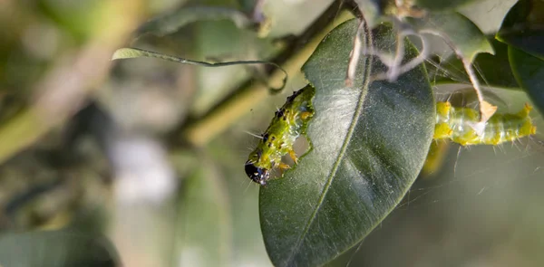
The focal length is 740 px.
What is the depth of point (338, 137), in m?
0.07
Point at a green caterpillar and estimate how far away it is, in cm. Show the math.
Pixel: (443, 128)
Endpoints: (261, 139), (530, 120)
Apparent size = sqrt((530 - 261)**2 + (139 - 120)**2) = 270 px
True size ~ 2.9 cm
Depth = focal length * true size / apparent size = 740 * 2.9 / 270 = 7.9 cm
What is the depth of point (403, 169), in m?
0.07
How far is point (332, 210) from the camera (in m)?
0.07
